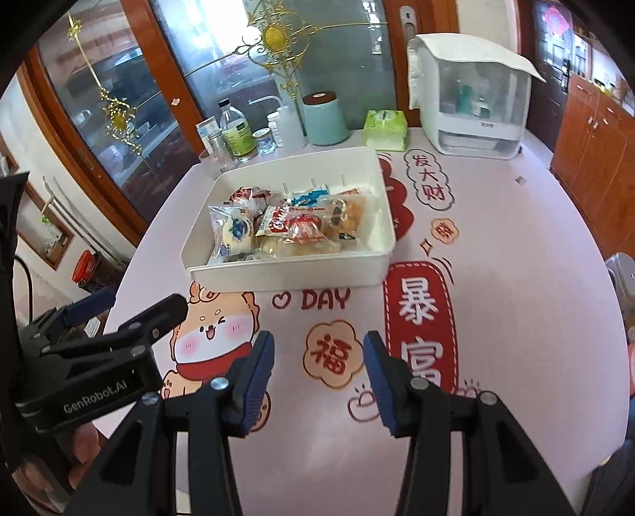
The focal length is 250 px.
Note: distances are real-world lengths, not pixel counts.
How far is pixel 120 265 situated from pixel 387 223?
172.0cm

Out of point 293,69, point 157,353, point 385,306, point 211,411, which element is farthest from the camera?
point 293,69

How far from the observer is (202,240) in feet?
1.286

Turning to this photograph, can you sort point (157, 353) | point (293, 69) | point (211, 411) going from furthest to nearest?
point (293, 69), point (157, 353), point (211, 411)

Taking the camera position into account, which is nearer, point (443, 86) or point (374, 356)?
point (374, 356)

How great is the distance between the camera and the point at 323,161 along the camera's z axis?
1.413 feet

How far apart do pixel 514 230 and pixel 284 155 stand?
0.579 m

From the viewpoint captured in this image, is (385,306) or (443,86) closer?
(385,306)

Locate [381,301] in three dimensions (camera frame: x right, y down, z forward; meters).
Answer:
(0.087, 0.059, 0.321)

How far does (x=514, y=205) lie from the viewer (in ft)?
1.194

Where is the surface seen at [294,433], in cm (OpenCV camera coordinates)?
(-2.9, 21.1, 23.9)

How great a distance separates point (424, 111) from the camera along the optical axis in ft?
1.553

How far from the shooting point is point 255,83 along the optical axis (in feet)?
1.819

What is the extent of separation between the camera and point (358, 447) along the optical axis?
21.4cm

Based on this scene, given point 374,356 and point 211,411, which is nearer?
point 211,411

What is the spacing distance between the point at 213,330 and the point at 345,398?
22.7 cm

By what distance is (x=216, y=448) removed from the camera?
0.046m

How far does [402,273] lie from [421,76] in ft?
1.558

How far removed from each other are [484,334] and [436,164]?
1.248ft

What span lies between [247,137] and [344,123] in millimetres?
269

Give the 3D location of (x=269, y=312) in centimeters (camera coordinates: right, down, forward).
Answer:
(-7.0, 8.0, 34.7)

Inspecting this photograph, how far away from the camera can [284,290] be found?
36.0 centimetres

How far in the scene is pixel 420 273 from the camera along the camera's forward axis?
332 mm
